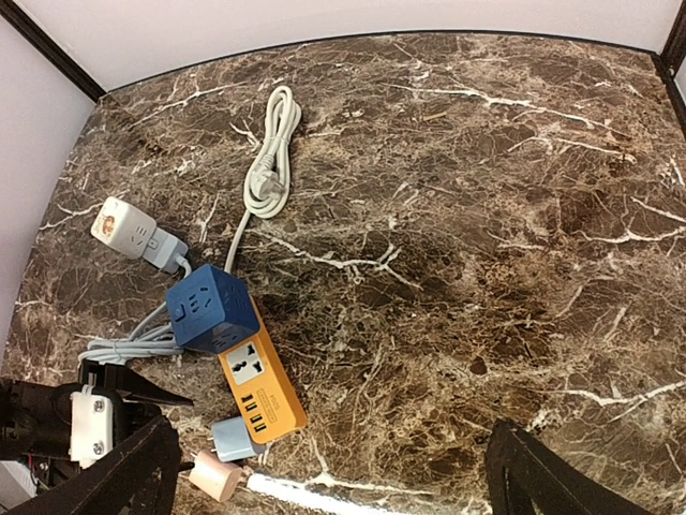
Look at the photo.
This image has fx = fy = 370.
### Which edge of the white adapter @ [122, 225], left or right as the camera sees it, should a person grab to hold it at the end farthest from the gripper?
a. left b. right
a

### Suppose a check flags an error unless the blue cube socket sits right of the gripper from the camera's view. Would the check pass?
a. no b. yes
a

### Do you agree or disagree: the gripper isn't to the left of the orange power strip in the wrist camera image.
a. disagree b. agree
b

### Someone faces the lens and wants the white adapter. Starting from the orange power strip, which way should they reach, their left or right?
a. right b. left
a

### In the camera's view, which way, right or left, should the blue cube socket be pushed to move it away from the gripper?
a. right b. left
b

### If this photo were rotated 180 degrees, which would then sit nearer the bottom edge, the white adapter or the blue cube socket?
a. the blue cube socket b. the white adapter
b

